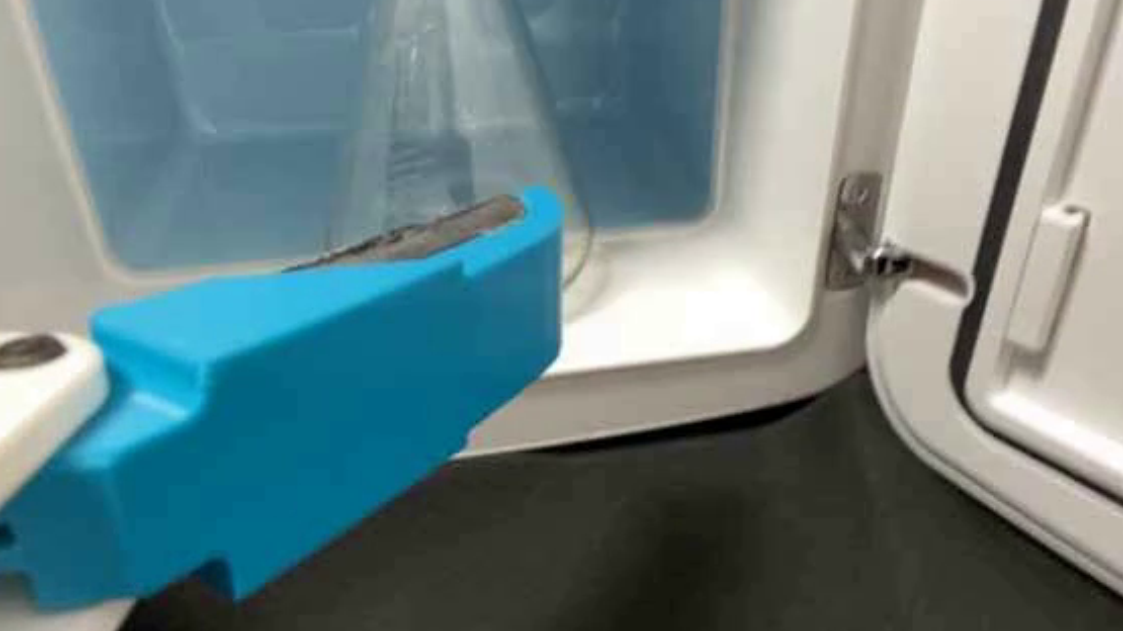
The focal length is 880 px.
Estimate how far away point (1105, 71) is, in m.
0.176
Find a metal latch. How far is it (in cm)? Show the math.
Position in the image: (856, 261)
Edge pixels: (849, 177), (871, 279)
Apparent size = √((871 - 849)² + (279 - 177)²) = 104 px
Physical size ≈ 2.8 cm
Distance from the camera = focal length · physical size / apparent size = 880 · 2.8 / 104 = 23.7 cm
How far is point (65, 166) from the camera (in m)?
0.258
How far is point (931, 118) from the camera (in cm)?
20.7
